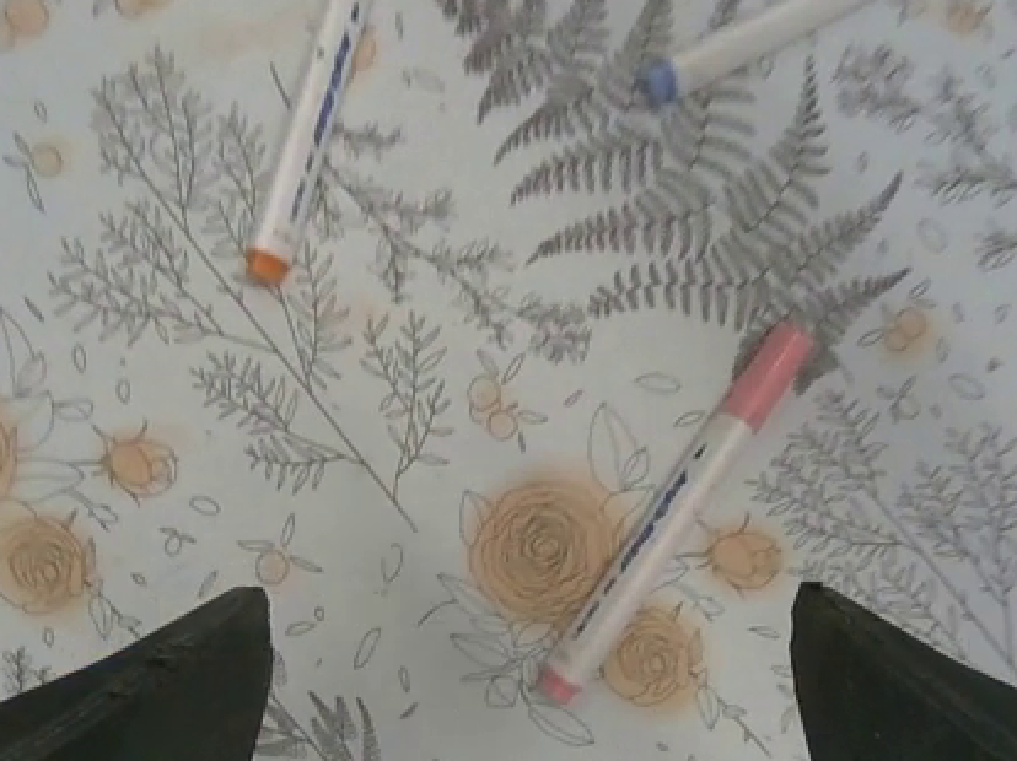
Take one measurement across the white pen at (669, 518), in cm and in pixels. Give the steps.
Physical span ≈ 12.3 cm
Edges: (550, 695), (798, 329)
Apparent span = √((798 - 550)² + (695 - 329)²) = 442 px
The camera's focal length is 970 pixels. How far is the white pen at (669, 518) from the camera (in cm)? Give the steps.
Distance = focal length × physical span / apparent span = 970 × 12.3 / 442 = 27.0 cm
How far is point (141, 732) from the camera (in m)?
0.102
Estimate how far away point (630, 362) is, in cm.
27.5
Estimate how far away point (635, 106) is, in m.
0.278
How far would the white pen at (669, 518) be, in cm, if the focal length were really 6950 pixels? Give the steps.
Distance = focal length × physical span / apparent span = 6950 × 12.3 / 442 = 193.4 cm
